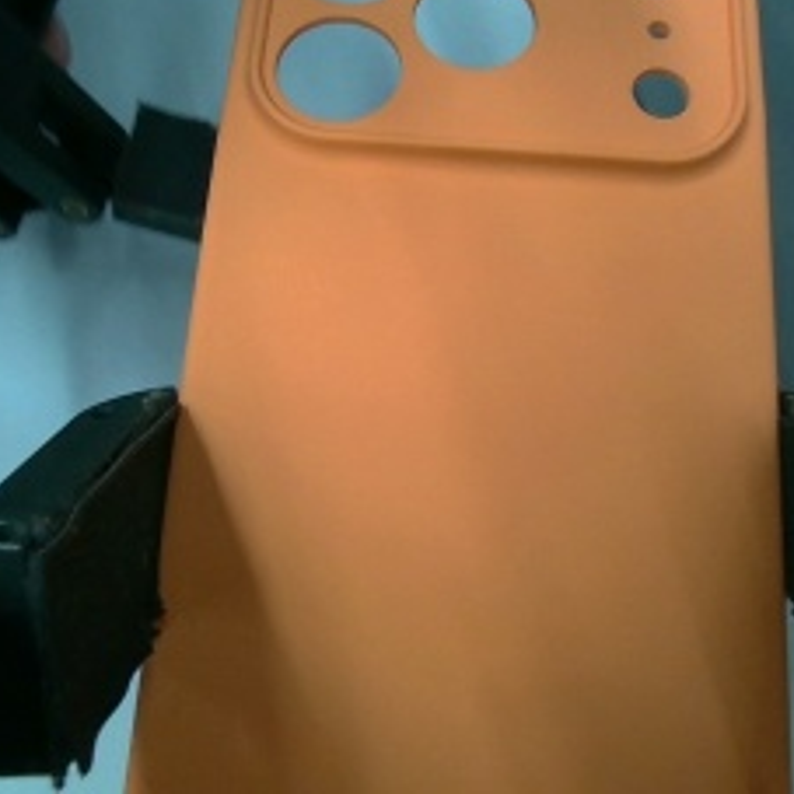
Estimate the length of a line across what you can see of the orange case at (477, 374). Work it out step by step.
Actual size: about 6.5 cm
Edges: (187, 374), (774, 374)
Size in the image = 774 - 187 = 587 px
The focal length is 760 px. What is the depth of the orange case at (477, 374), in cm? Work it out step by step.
Distance = focal length * actual size / size in the image = 760 * 6.5 / 587 = 8.4 cm
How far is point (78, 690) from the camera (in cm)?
6.3
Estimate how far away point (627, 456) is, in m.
0.08
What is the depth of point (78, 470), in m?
0.07
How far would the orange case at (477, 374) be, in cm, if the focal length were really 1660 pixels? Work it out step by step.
Distance = focal length * actual size / size in the image = 1660 * 6.5 / 587 = 18.4 cm
